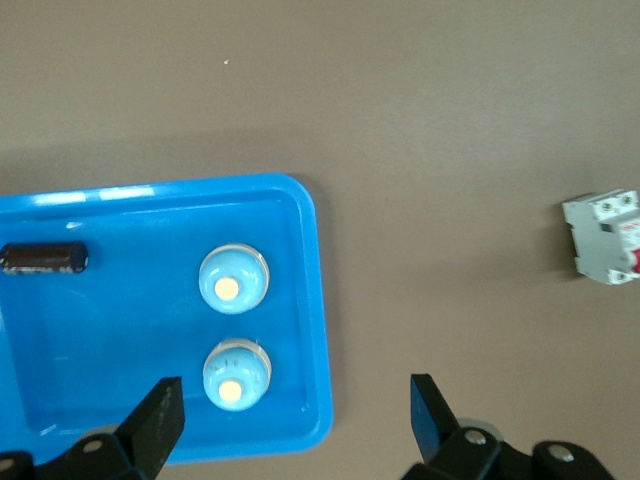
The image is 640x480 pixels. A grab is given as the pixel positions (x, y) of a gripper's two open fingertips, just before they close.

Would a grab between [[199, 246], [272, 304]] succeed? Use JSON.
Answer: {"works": true}

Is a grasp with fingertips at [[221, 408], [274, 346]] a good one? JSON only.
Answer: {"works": true}

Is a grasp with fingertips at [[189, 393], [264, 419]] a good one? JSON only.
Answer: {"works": false, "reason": "slips"}

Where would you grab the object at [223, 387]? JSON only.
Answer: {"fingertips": [[196, 354], [279, 385]]}

